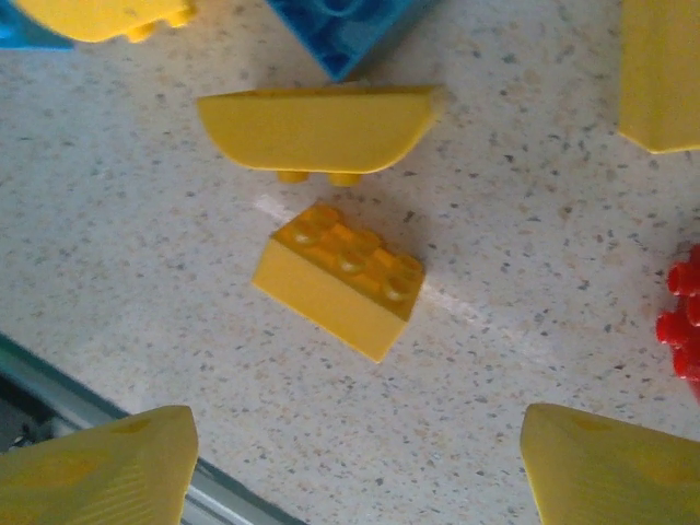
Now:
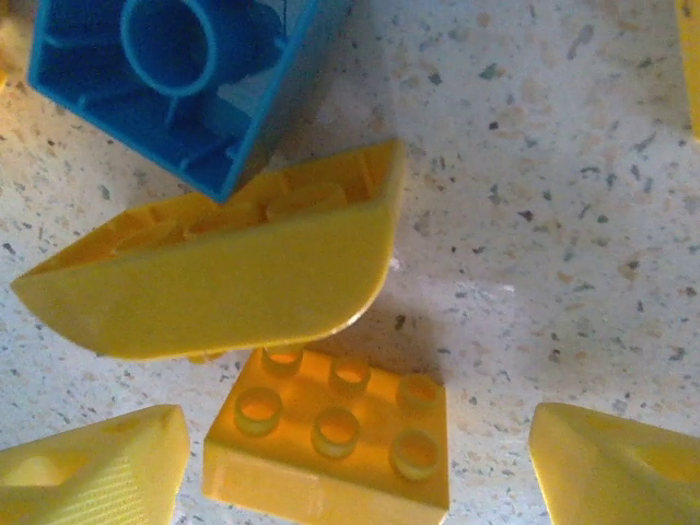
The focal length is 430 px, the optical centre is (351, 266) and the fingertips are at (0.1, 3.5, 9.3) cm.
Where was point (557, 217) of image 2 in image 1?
[527, 164]
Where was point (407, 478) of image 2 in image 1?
[388, 298]
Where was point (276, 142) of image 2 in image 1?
[371, 65]
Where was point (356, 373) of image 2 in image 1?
[369, 243]
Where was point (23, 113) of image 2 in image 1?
[213, 8]
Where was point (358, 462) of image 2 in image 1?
[360, 281]
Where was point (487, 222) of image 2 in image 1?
[484, 157]
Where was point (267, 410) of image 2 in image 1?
[310, 237]
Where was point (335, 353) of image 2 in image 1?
[357, 230]
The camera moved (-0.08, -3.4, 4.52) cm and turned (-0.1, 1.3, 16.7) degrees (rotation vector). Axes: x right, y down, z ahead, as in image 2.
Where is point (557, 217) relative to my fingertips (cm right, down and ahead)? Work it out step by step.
Same point in image 1: (527, 164)
Lens distortion: small
With the camera's turn undone = (527, 164) rotated by (0.1, -1.3, -16.7) degrees = (480, 120)
Parallax in y = 120 - 217 = -97 px
Pixels from centre = 120 - 266 = -146 px
Depth = (focal length × move down - pixels from centre × move ahead) / parallax = (430 × (-3.4) - (-146) × 4.52) / (-97) = (-1462 - (-659.92)) / (-97) = -802.08 / (-97) = 8.3 cm
Right of the camera = (x - centre x) × depth / focal length = (557 - 351) × 8.3 / 430 = 4.0 cm
Down from the camera = (y - centre y) × depth / focal length = (217 - 266) × 8.3 / 430 = -0.9 cm
Offset = (right, down, depth) - fingertips = (4.0, -0.9, 8.3) - (0.1, 3.5, 9.3) = (3.9, -4.4, -1.0) cm
If I closed now, would that point be between the fingertips? no
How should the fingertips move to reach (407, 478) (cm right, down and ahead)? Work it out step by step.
Same point in image 1: (388, 298)
Lens distortion: small
With the camera's turn undone = (388, 298) rotated by (0.1, -1.3, -16.7) degrees = (386, 287)
Parallax in y = 287 - 478 = -191 px
Pixels from centre = 287 - 266 = 21 px
Depth = (focal length × move down - pixels from centre × move ahead) / parallax = (430 × (-3.4) - 21 × 4.52) / (-191) = (-1462 - 94.92) / (-191) = -1556.92 / (-191) = 8.2 cm
Right of the camera = (x - centre x) × depth / focal length = (407 - 351) × 8.2 / 430 = 1.1 cm
Down from the camera = (y - centre y) × depth / focal length = (478 - 266) × 8.2 / 430 = 4.0 cm
Offset = (right, down, depth) - fingertips = (1.1, 4.0, 8.2) - (0.1, 3.5, 9.3) = (1.0, 0.5, -1.1) cm
If I closed now, would that point be between the fingertips? yes
